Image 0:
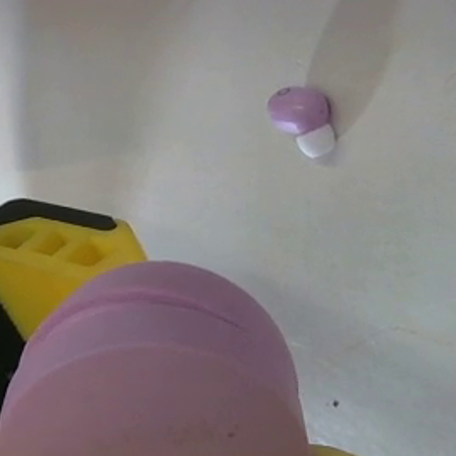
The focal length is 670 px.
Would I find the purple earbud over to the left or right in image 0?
right
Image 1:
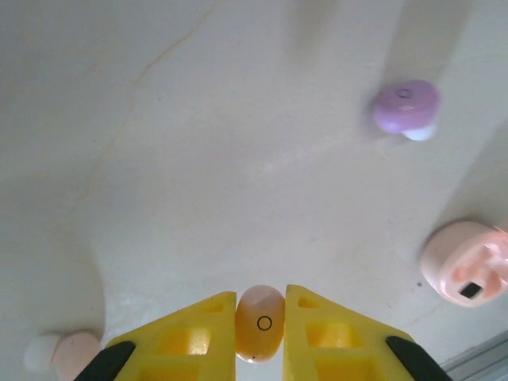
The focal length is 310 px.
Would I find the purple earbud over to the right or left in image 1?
right
